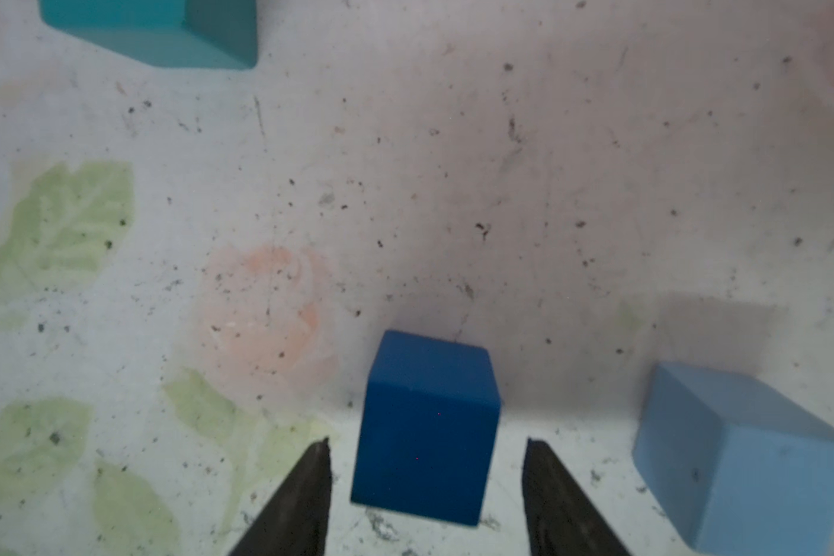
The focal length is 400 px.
1. Aligning with the dark blue wooden cube @ (430, 390). Lateral correction? Vertical correction, in inches?
0.1 inches to the right; 0.7 inches up
